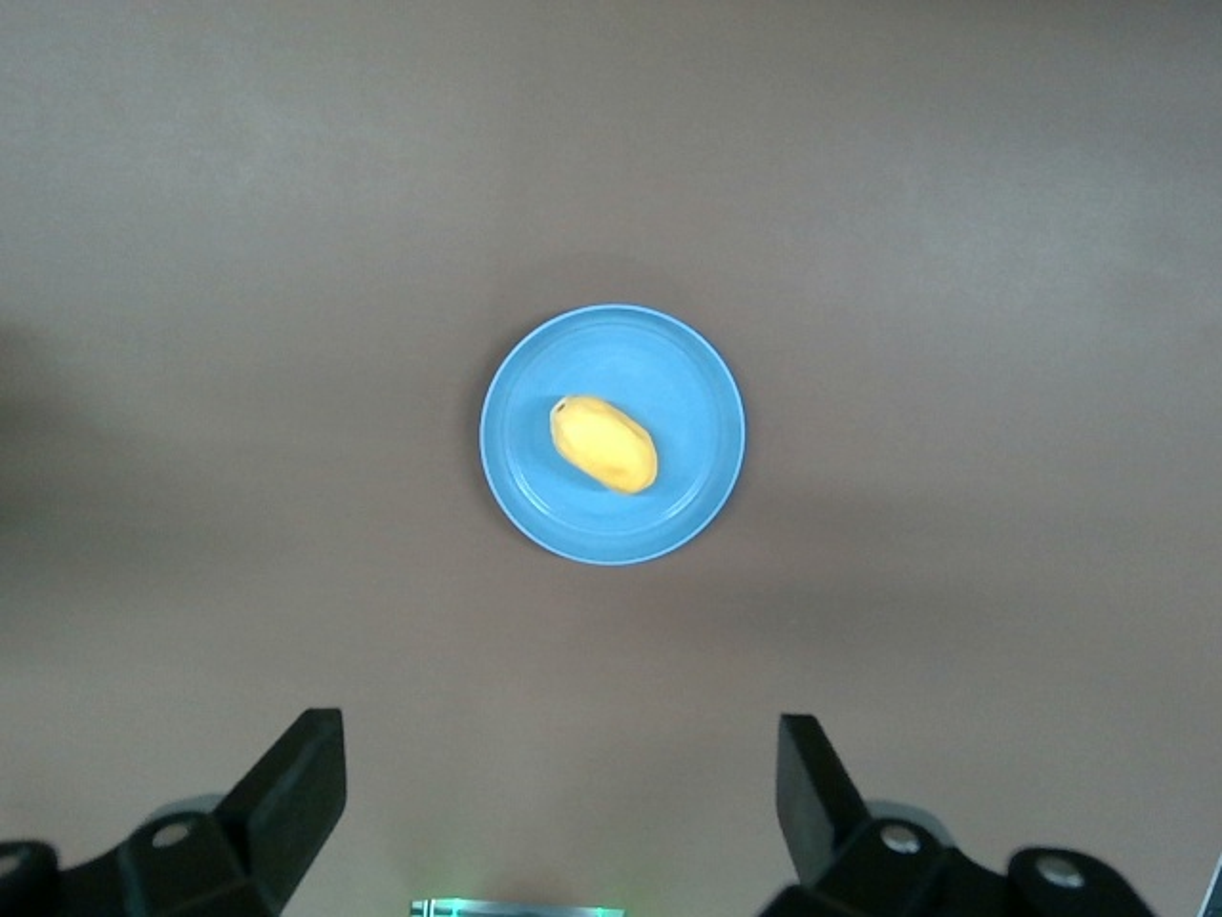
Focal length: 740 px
1. Would a computed width ratio of the yellow potato at pixel (596, 434) over the plate at pixel (625, 354) above one be a mistake?
yes
2. Which of the yellow potato at pixel (596, 434) or the plate at pixel (625, 354) would need the larger backdrop to be photographed in full?
the plate
